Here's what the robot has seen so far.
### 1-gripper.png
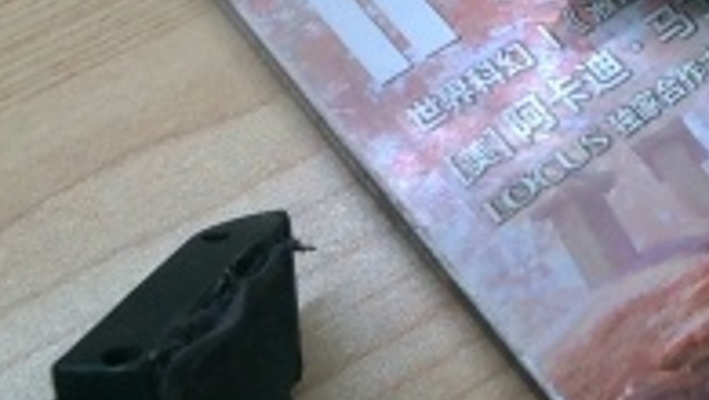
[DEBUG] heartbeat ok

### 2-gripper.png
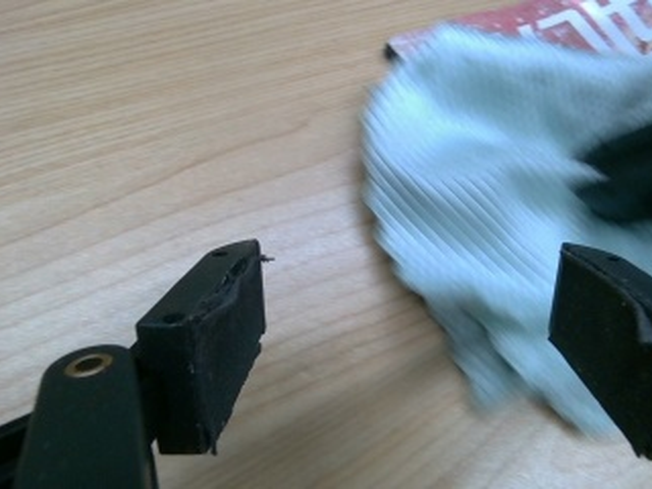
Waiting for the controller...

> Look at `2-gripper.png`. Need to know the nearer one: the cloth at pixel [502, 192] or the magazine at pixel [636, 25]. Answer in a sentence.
The cloth is in front.
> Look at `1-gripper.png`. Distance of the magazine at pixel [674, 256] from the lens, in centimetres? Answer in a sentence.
It's about 9.9 cm away.
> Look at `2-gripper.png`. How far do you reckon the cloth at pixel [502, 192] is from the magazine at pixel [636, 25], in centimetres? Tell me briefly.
Close to 14.2 cm.
